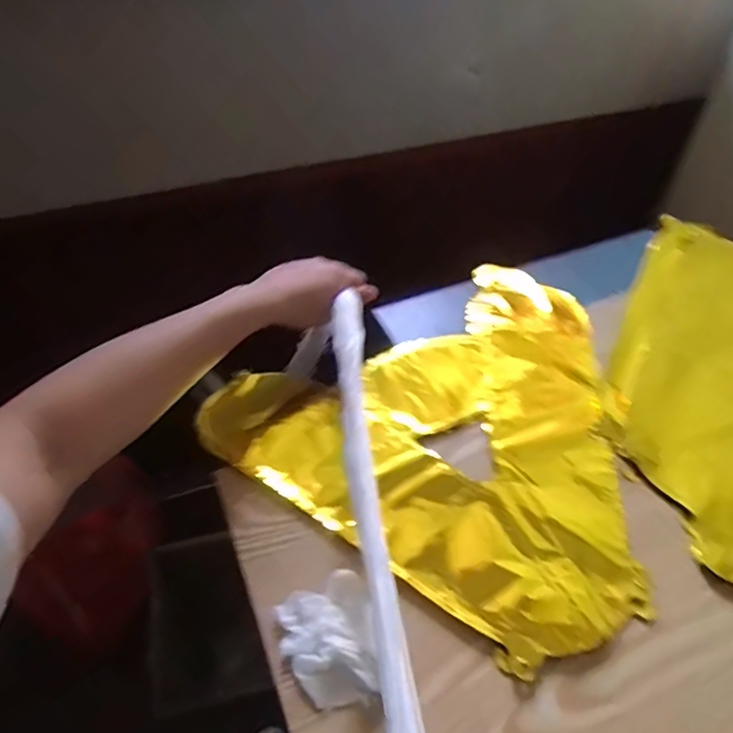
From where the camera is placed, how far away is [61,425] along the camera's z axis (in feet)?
1.182

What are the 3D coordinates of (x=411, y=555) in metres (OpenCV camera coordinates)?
(0.034, 0.141, 0.414)

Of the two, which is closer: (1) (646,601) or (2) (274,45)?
(1) (646,601)

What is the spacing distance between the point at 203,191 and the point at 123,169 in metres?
0.119

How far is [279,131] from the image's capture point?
1.032 metres

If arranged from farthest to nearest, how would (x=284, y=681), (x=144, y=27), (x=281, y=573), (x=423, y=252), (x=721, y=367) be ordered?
(x=423, y=252) > (x=144, y=27) > (x=721, y=367) > (x=281, y=573) > (x=284, y=681)

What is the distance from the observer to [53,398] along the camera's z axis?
1.194 feet

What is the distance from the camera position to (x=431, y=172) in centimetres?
106.2

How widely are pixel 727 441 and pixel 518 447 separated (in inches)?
7.25

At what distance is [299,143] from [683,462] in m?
0.895

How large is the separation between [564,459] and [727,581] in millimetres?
140

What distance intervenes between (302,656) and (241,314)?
10.23 inches

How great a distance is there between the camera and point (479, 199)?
112.6 cm

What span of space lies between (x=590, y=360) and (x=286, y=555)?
0.341m

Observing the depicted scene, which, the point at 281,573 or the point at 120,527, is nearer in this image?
the point at 281,573

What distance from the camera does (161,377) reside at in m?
0.420

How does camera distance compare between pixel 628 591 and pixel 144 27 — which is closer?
pixel 628 591

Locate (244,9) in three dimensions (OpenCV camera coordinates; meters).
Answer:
(-0.173, -0.505, 0.783)

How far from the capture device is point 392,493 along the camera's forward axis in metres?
0.442

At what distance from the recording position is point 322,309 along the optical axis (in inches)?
19.74

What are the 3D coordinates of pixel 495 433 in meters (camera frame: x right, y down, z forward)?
(0.114, 0.060, 0.490)

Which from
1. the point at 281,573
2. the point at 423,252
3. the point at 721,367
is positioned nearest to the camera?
the point at 281,573

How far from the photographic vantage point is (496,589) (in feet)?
1.314
